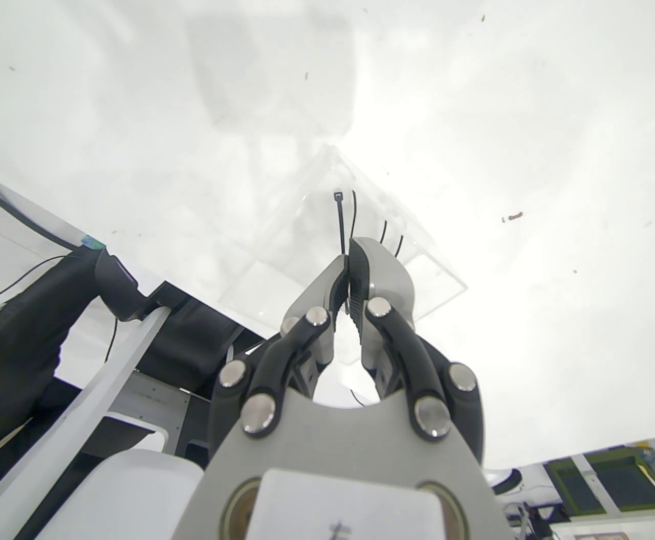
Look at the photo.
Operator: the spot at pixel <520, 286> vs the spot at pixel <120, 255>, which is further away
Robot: The spot at pixel <520, 286>.
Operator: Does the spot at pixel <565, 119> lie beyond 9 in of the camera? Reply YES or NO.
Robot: NO.
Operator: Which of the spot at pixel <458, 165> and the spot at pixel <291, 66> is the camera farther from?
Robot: The spot at pixel <458, 165>.
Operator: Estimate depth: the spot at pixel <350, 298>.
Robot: 4.6 in.
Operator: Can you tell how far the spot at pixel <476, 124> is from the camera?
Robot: 4.5 in.
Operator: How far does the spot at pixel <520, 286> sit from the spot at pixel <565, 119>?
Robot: 4.5 in.
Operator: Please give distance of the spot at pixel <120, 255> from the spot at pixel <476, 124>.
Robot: 9.0 in.
